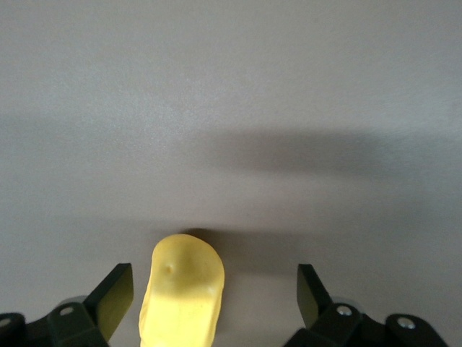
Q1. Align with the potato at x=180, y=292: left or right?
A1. left

